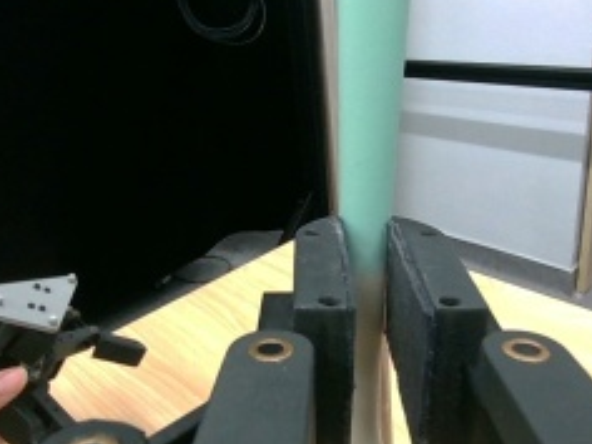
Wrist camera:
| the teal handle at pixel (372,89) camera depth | 9 centimeters |
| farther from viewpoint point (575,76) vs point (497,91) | Point (497,91) |
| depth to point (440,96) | 168 centimeters |
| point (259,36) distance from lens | 178 centimeters |
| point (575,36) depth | 135 centimeters |
